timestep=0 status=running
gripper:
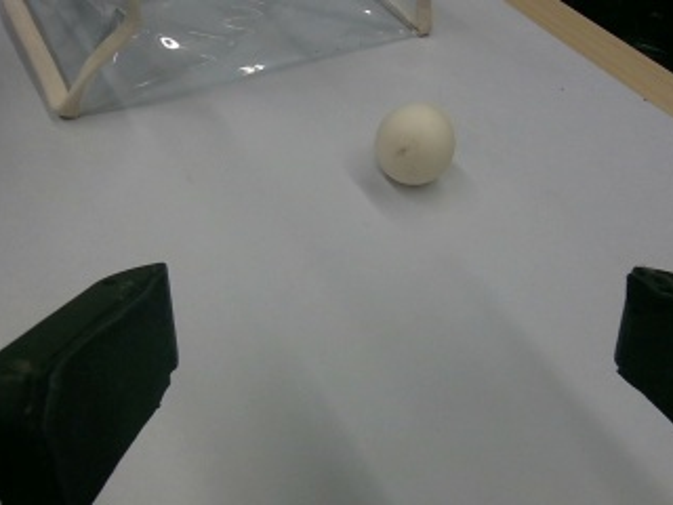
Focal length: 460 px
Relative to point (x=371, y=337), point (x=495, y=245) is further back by 3 cm.
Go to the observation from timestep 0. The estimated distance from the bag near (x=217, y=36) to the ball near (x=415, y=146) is 18 cm.
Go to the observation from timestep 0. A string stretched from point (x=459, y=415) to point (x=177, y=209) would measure 15 cm.
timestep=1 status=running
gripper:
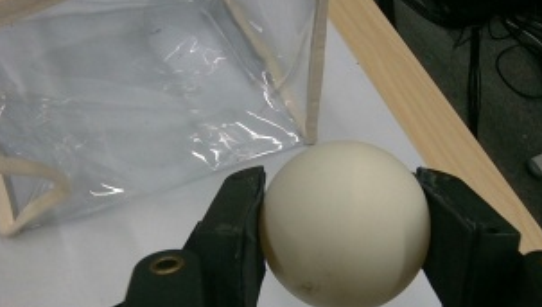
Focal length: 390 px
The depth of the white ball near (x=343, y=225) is 8 cm.
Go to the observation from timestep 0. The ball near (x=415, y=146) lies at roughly 21 cm from the camera.
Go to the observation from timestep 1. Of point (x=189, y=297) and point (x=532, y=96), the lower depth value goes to point (x=189, y=297).
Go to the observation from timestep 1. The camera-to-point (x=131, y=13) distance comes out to 40 cm.
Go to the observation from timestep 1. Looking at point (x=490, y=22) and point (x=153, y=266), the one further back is point (x=490, y=22).
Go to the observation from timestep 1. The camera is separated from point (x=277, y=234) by 8 cm.
